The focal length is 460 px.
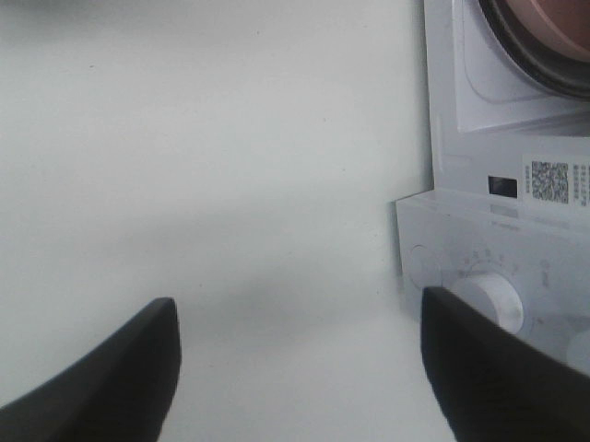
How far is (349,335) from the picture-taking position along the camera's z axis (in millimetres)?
360

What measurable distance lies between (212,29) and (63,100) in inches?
3.85

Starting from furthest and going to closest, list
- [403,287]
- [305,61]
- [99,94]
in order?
[403,287], [305,61], [99,94]

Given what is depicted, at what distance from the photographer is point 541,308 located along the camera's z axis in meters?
0.22

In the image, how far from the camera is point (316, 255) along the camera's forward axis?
339mm

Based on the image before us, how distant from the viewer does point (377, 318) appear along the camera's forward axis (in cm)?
36.7

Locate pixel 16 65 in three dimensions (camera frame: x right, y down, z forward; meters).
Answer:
(-0.153, -0.076, 0.255)

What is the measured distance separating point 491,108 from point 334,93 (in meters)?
0.11

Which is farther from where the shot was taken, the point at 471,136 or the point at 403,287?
the point at 403,287

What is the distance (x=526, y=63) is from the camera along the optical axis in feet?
1.05

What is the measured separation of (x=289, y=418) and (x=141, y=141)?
0.23m

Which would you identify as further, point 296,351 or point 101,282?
point 296,351

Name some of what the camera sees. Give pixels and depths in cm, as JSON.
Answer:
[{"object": "white dial", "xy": [488, 302], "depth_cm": 24.6}]

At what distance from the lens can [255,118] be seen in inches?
12.06

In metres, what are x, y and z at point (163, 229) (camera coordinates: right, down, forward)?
(-0.084, 0.016, 0.296)

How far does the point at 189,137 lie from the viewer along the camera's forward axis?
0.29 m

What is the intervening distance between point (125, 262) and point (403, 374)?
241 mm

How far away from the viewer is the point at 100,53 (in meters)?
0.27
